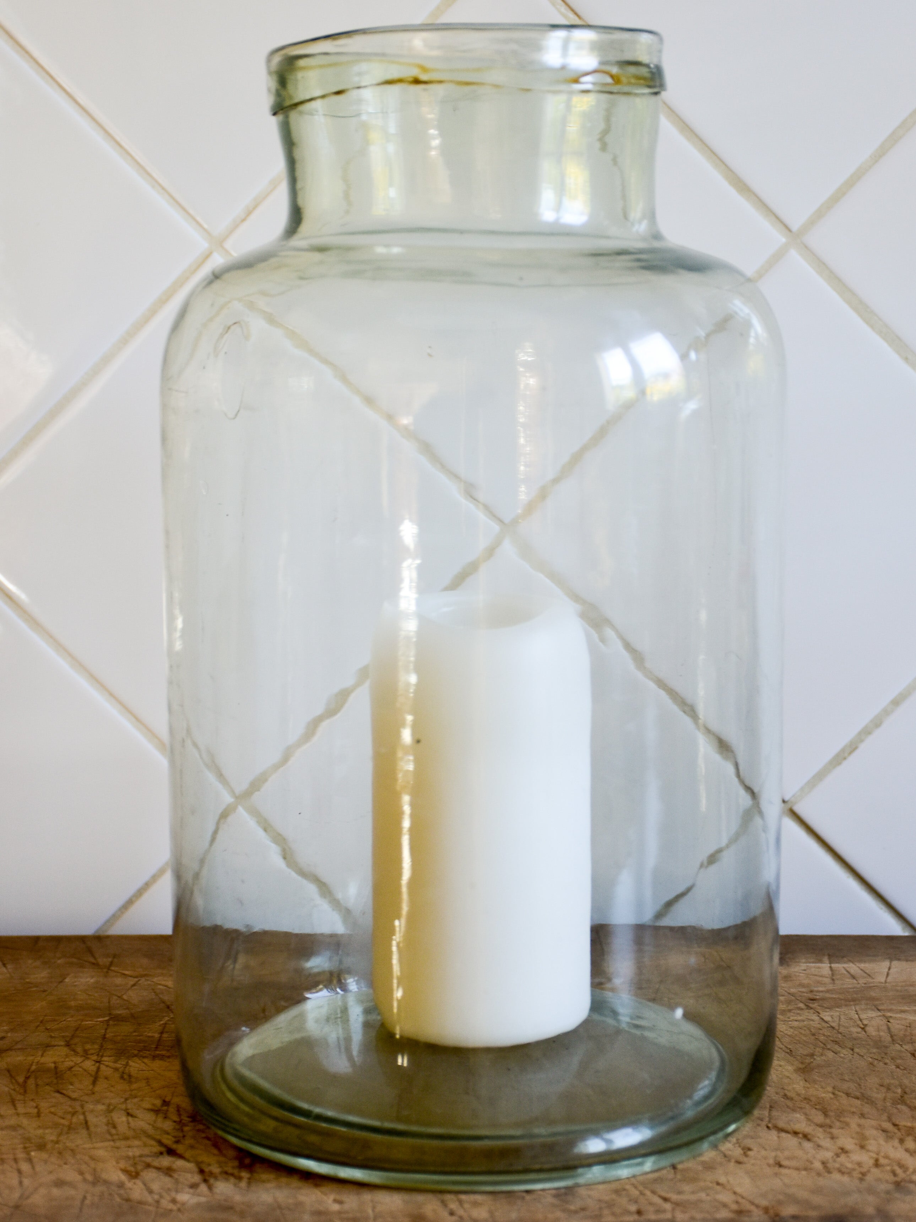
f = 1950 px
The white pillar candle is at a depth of 25.0 in.
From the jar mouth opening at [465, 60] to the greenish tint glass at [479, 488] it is 5.5 in.
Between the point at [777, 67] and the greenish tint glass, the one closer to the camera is the greenish tint glass.
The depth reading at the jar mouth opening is 25.0 in.
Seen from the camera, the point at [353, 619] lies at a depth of 26.1 in.
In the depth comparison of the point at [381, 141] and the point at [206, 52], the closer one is the point at [381, 141].
